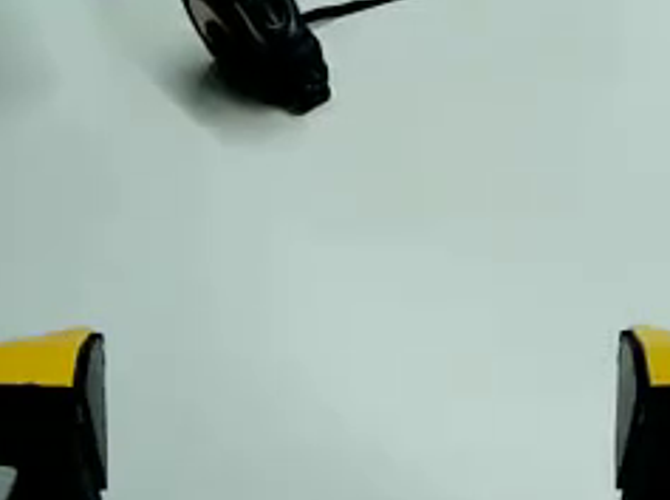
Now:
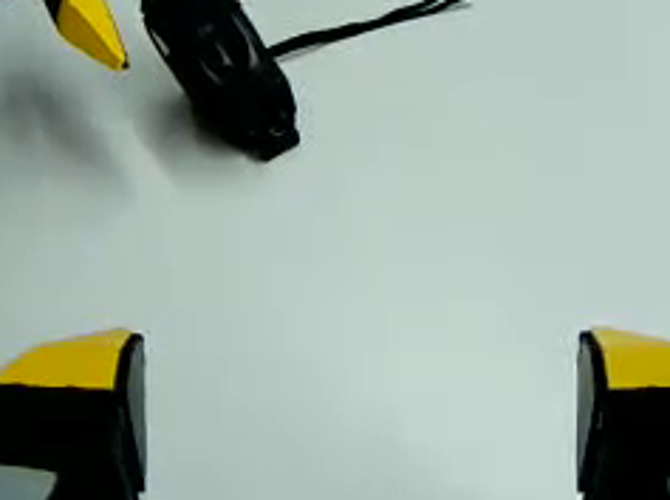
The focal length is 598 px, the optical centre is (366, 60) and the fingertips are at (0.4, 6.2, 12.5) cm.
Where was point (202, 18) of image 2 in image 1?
out of view
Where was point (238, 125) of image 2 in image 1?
[276, 85]
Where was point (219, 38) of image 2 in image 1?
[267, 0]
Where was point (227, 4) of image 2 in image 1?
out of view
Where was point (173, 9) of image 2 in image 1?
out of view
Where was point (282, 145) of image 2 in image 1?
[317, 101]
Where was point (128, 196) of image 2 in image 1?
[173, 150]
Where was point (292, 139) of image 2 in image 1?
[325, 96]
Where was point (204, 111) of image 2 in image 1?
[236, 75]
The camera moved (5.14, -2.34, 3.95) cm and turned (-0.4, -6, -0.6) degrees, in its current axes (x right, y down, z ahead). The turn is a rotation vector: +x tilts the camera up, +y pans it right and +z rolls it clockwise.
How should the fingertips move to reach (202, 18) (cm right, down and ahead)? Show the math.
Match in image 1: out of view, so can't triangulate
Estimated depth ≈ 29.0 cm
Right of the camera ≈ -8.2 cm
Down from the camera ≈ -2.1 cm
From the fingertips = (right, down, depth) − fingertips = (-8.2, -2.1, 29.0) − (0.4, 6.2, 12.5) = (-8.6, -8.3, 16.5) cm
Would the fingertips close on that exact spot? no
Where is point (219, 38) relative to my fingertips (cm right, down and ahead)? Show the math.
Match in image 1: (267, 0)
Lens distortion: small
Corrected for the turn = (267, 0) rotated by (0.4, 6, 0.6) degrees = (331, -4)
Parallax in x = 331 − 219 = 112 px
Pixels from centre = 331 − 366 = -35 px
Depth = (focal length × move right − pixels from centre × move ahead) ÷ parallax = (598 × 5.14 − (-35) × 3.95) ÷ 112 = (3073.72 − (-138.25)) ÷ 112 = 3211.97 ÷ 112 = 28.7 cm
Right of the camera ≈ -7.2 cm
Down from the camera ≈ -1.1 cm
From the fingertips = (right, down, depth) − fingertips = (-7.2, -1.1, 28.7) − (0.4, 6.2, 12.5) = (-7.6, -7.3, 16.2) cm
Would the fingertips close on that exact spot? no
